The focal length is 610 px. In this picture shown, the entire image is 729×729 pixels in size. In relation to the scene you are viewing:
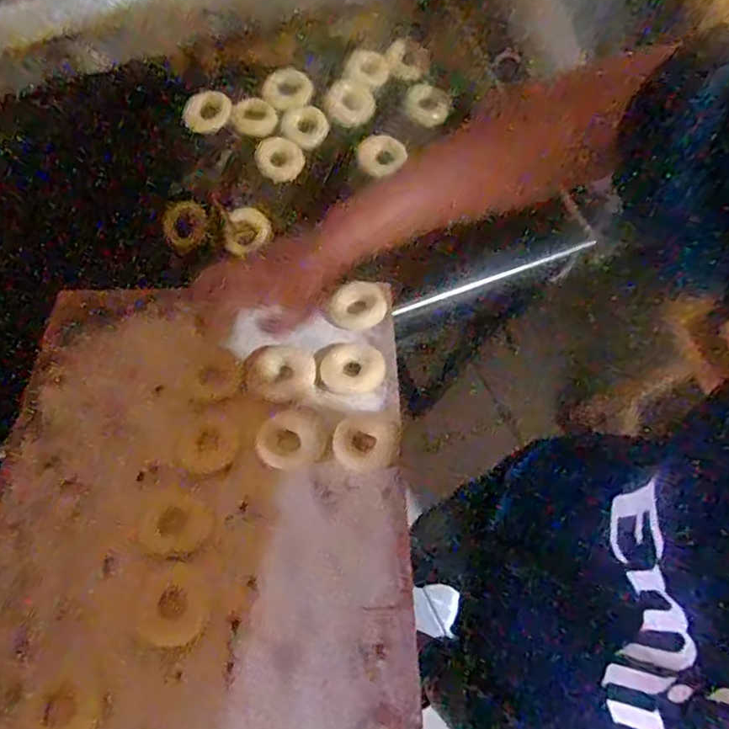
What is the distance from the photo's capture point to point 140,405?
63.0 cm

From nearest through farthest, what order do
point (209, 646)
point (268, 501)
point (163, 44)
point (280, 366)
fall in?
1. point (209, 646)
2. point (268, 501)
3. point (280, 366)
4. point (163, 44)

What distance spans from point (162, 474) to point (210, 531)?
0.08m

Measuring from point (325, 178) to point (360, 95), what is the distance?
156 millimetres

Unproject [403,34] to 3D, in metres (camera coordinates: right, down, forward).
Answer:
(0.054, -0.505, 0.960)

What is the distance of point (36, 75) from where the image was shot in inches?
30.86

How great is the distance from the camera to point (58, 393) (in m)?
0.64

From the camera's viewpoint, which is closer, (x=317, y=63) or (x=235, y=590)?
(x=235, y=590)

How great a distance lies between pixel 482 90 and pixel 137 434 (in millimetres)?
702

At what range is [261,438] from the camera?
0.62 m

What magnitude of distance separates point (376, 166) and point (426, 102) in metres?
0.13

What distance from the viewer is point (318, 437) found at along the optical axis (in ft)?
2.05

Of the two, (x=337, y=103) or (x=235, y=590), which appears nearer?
(x=235, y=590)

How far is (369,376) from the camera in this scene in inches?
26.32

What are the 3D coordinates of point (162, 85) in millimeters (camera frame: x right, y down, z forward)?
(-299, -410, 868)

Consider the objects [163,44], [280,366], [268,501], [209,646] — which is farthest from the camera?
[163,44]

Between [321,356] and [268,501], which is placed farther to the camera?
[321,356]

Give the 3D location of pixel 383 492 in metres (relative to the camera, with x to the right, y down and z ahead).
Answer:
(0.015, 0.125, 0.601)

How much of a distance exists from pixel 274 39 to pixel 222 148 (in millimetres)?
199

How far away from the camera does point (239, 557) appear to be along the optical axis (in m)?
0.56

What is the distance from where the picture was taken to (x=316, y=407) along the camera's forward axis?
0.65m

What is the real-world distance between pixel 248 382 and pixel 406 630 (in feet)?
0.97

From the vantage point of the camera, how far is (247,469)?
1.976 ft
